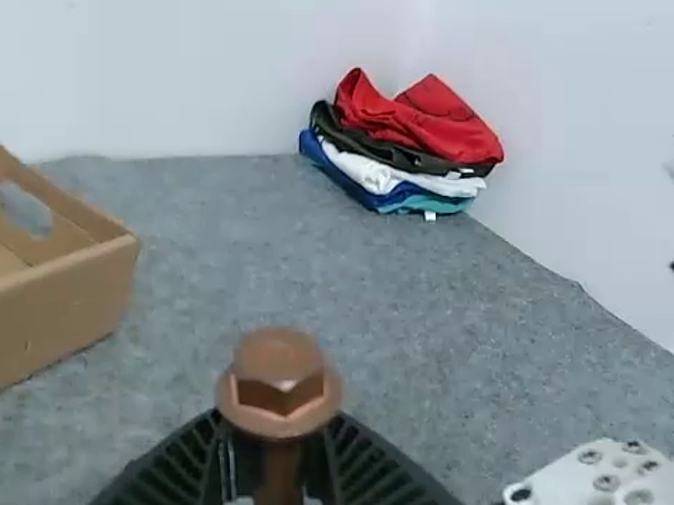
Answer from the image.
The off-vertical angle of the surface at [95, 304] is 3 degrees.
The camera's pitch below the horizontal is 27 degrees.
